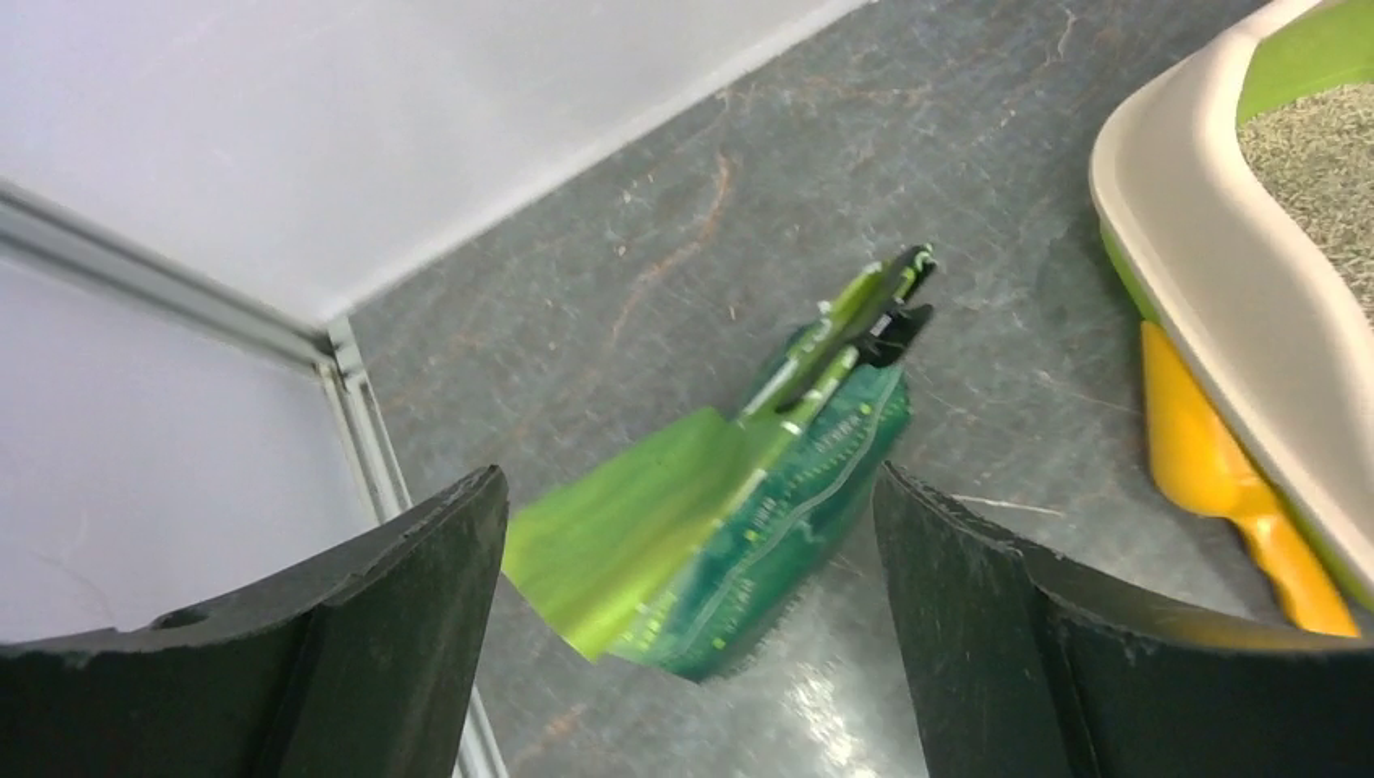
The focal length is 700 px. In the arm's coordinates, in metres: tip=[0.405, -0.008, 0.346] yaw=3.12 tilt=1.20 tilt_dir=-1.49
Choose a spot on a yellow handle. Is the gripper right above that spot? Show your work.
Yellow handle: pixel (1309, 598)
Spot straight below the gripper: (807, 558)
Offset right in the picture: about 0.257 m
Offset up in the picture: about -0.022 m
Picture right, in the arm's axes = (cos(yaw), sin(yaw)) = (cos(3.12), sin(3.12)) = (-1.000, 0.022)
Picture up, in the arm's axes = (-sin(yaw), cos(yaw)) = (-0.022, -1.000)
Move = offset right * picture right + offset up * picture up = 0.257 * (-1.000, 0.022) + (-0.022) * (-0.022, -1.000) = (-0.257, 0.028) m
Goal = tip + move = (0.405, -0.008) + (-0.257, 0.028) = (0.148, 0.020) m
Length of the move = sqrt((-0.257)^2 + 0.028^2) = 0.259 m
Lined up (within 0.02 m)? 0.259 >= 0.02, so no
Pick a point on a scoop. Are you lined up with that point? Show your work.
Scoop: pixel (1209, 478)
Spot straight below the gripper: (807, 558)
Offset right in the picture: about 0.214 m
Offset up in the picture: about 0.040 m
Picture right, in the arm's axes = (cos(yaw), sin(yaw)) = (cos(3.12), sin(3.12)) = (-1.000, 0.022)
Picture up, in the arm's axes = (-sin(yaw), cos(yaw)) = (-0.022, -1.000)
Move = offset right * picture right + offset up * picture up = 0.214 * (-1.000, 0.022) + 0.040 * (-0.022, -1.000) = (-0.215, -0.035) m
Goal = tip + move = (0.405, -0.008) + (-0.215, -0.035) = (0.190, -0.043) m
Length of the move = sqrt((-0.215)^2 + (-0.035)^2) = 0.218 m
Lined up (within 0.02 m)? 0.218 >= 0.02, so no
